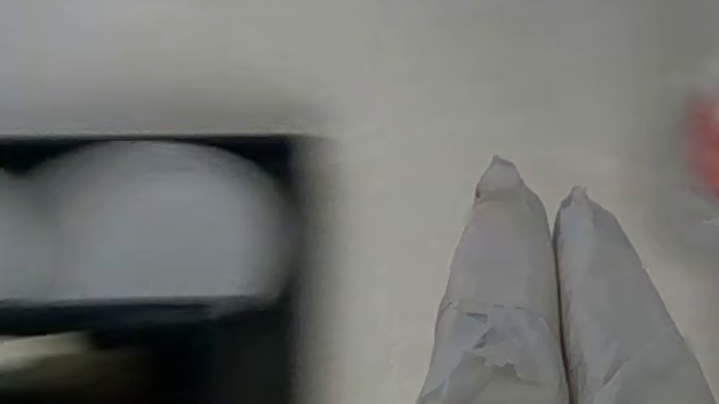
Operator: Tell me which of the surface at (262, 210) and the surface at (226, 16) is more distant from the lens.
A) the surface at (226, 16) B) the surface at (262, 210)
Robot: A
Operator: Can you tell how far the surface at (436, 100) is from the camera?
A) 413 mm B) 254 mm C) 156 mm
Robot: A
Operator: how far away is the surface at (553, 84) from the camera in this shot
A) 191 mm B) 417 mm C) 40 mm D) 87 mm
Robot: B
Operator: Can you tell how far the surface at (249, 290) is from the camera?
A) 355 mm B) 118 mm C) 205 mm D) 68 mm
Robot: A
